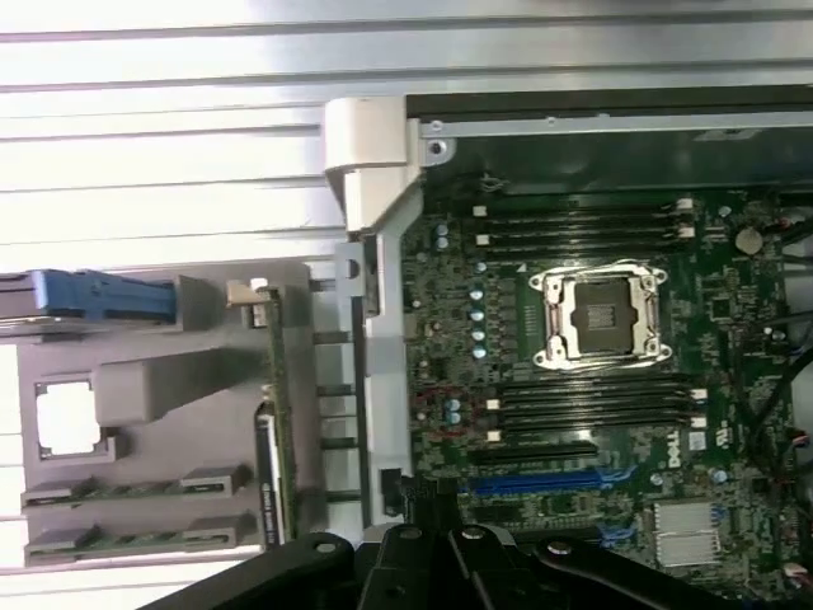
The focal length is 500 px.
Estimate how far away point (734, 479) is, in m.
0.365
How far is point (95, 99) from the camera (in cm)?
37.9
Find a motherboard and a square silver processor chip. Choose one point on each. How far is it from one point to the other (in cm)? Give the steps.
Motherboard: at (593, 356), depth ≈ 36.2 cm
Square silver processor chip: at (602, 324), depth ≈ 36.3 cm
Gap across the image ≈ 2.4 cm
Depth gap = 36.3 - 36.2 = 0.1 cm
Straight-line distance = √(gap across the image² + depth gap²) = √(2.4² + 0.1²) = 2.4 cm
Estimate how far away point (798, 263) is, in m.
0.383
